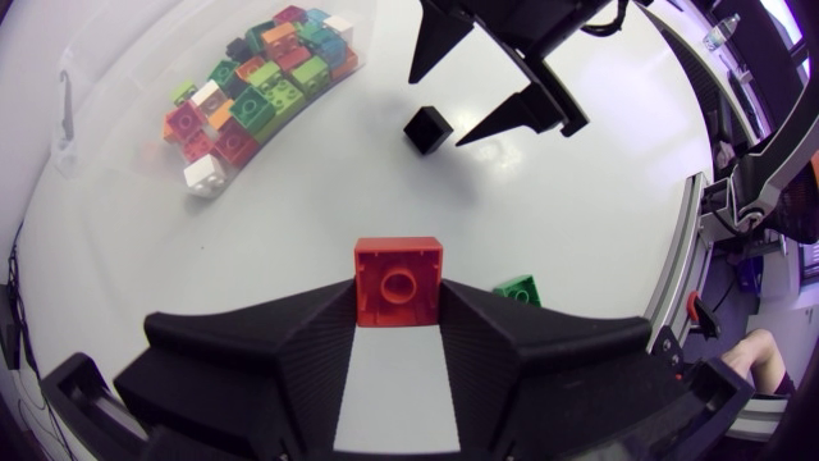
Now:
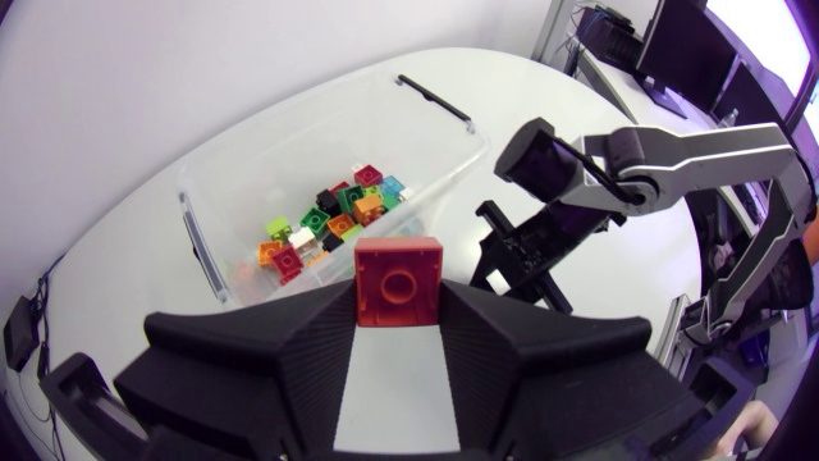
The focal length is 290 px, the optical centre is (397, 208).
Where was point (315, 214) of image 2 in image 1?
[224, 66]
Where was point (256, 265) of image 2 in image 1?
[162, 141]
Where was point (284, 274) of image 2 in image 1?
[185, 139]
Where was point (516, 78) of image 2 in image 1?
out of view
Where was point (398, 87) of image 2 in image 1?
out of view
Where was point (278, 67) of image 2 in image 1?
out of view
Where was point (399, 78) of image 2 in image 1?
out of view
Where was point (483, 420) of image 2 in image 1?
on the gripper
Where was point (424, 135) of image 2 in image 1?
out of view
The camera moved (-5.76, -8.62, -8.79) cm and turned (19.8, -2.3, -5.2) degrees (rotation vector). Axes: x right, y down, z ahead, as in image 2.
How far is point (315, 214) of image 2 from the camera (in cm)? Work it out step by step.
Same point in image 1: (224, 66)
Lens distortion: too large to triangulate
Depth ≈ 39.8 cm
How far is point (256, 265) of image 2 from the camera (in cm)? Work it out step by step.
Same point in image 1: (162, 141)
Lens distortion: too large to triangulate
Depth ≈ 33.8 cm
